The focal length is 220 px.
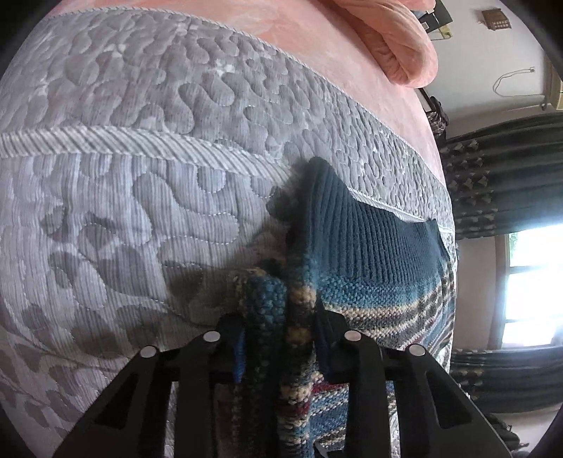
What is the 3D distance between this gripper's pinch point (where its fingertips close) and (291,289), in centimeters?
3.2

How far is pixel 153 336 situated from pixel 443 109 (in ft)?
8.827

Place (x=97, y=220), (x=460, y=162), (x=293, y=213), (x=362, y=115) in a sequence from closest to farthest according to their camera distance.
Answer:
(x=97, y=220) → (x=293, y=213) → (x=362, y=115) → (x=460, y=162)

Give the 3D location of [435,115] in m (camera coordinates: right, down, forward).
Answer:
(1.413, -1.133, 1.353)

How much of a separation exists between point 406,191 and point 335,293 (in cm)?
25.7

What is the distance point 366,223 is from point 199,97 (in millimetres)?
162

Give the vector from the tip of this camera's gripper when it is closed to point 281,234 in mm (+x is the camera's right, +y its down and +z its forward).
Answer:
(0, -38, 7)

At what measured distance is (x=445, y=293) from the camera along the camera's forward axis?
310 millimetres

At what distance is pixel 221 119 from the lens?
0.385 ft

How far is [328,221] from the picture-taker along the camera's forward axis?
5.72 inches

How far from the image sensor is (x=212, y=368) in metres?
0.065

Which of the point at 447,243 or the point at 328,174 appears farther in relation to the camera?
the point at 447,243

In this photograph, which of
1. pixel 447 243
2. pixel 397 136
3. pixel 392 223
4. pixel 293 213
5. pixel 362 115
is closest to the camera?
pixel 293 213

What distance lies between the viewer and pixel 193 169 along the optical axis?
10.5 centimetres

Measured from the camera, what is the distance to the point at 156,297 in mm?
89

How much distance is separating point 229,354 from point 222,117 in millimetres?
131

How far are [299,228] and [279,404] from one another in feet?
0.329

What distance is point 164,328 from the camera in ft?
0.292

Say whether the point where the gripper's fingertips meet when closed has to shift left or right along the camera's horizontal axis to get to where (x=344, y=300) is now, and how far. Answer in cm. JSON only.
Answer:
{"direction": "right", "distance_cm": 4.3}

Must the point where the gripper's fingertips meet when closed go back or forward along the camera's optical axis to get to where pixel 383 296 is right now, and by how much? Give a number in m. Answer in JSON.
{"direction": "forward", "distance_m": 0.032}

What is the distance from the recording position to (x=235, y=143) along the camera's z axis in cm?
12.3

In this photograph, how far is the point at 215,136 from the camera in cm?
11.5

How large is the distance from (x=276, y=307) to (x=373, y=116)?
0.309 meters

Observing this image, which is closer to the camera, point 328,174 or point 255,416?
point 255,416

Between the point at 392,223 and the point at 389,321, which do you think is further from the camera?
the point at 392,223

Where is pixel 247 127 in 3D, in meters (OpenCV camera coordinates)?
(-0.022, -0.075, 0.129)

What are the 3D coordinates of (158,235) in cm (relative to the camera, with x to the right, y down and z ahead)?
(-5.9, -0.2, 9.2)
